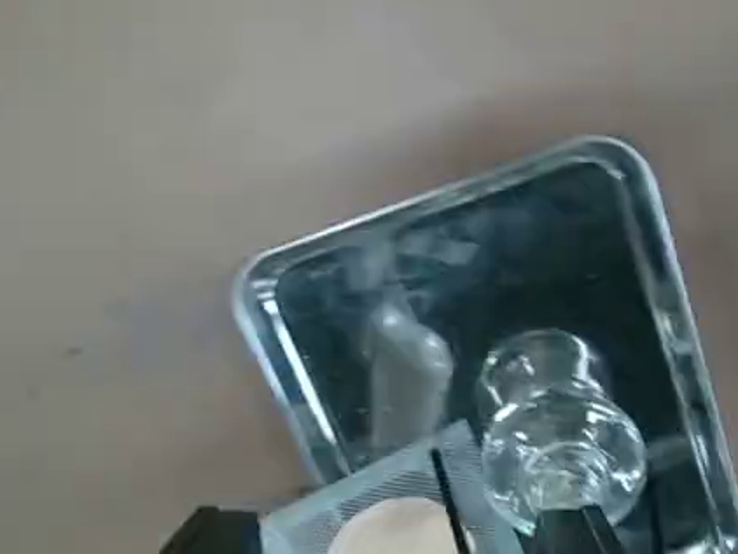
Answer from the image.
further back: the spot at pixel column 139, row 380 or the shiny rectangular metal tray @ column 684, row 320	spot at pixel column 139, row 380
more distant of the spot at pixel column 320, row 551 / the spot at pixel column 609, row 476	spot at pixel column 320, row 551
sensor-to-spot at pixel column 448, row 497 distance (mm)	354
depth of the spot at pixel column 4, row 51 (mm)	341
